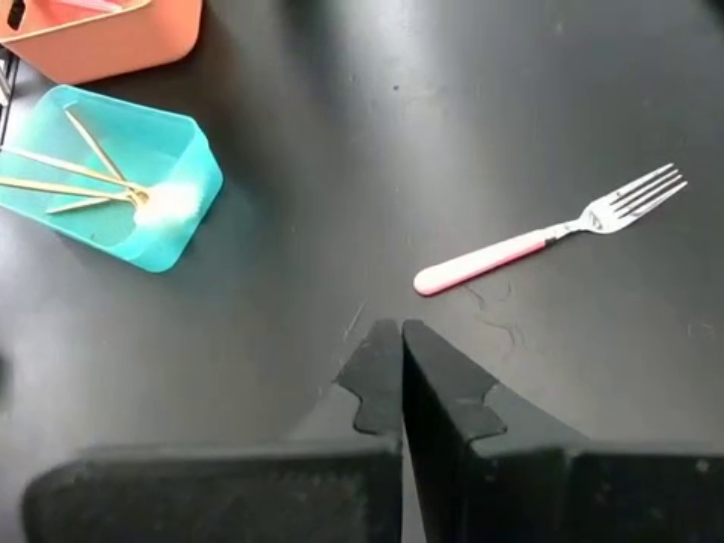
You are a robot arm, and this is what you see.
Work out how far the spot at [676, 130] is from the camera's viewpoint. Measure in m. About 0.379 m.
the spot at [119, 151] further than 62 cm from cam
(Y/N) N.
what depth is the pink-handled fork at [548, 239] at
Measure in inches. About 14.2 in.
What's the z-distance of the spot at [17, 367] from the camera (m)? About 0.412 m.
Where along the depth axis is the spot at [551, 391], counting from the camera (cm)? About 32.3 cm.
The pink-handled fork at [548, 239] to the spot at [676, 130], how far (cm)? About 13.7 cm.
